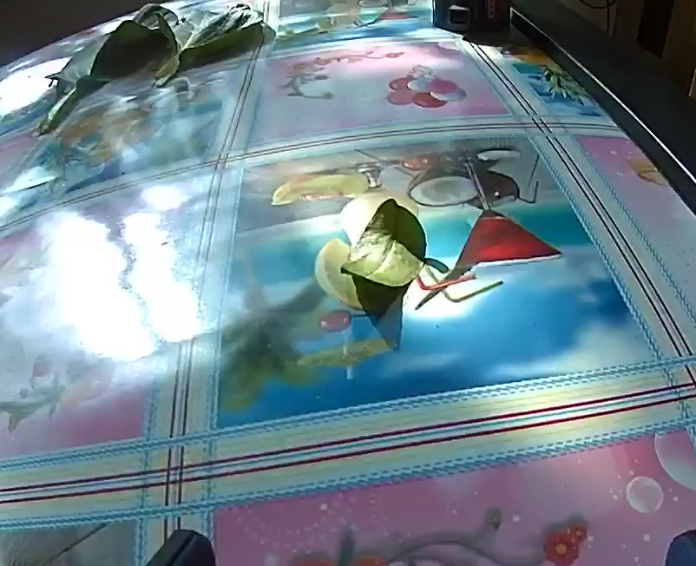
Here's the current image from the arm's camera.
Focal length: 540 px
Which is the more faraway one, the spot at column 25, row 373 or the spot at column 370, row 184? spot at column 370, row 184
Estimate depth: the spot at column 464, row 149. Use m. 0.219
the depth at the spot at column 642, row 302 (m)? 0.147
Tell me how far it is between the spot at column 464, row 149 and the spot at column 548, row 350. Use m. 0.111
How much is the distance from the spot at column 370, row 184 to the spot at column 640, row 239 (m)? 0.103
